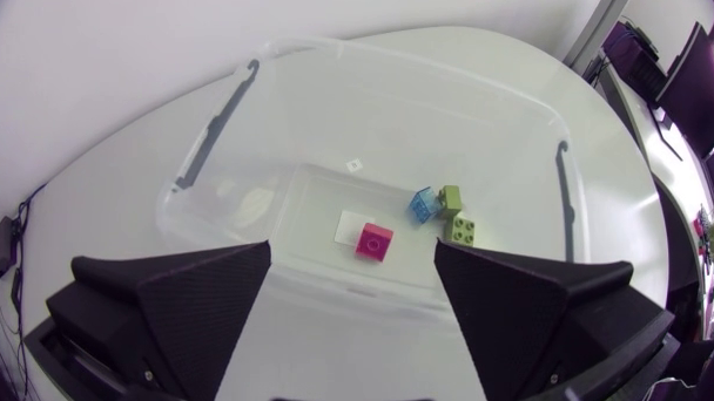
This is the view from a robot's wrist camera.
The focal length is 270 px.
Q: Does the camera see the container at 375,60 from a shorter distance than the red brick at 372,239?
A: yes
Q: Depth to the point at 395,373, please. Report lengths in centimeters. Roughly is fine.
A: Around 25 centimeters.
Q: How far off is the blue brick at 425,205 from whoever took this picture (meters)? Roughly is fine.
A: It's roughly 0.30 meters from the lens.
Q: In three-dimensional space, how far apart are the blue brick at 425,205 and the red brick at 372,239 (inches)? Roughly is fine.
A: About 3 inches apart.
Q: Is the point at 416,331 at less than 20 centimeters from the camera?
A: no
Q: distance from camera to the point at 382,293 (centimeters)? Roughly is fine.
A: About 29 centimeters from the camera.
